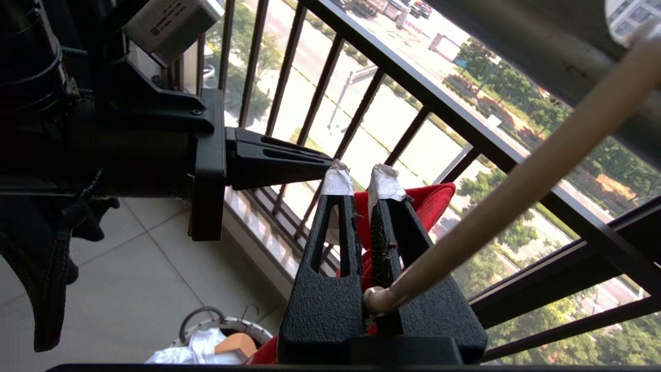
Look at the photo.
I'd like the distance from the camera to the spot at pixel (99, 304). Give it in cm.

104.6 cm

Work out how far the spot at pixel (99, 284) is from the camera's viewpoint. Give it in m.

1.073 m

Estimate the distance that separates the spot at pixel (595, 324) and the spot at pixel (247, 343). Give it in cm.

74.3 cm

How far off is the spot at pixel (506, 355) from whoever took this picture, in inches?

26.9 in

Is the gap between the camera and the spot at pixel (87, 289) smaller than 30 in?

no

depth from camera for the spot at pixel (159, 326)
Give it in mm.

1030 mm

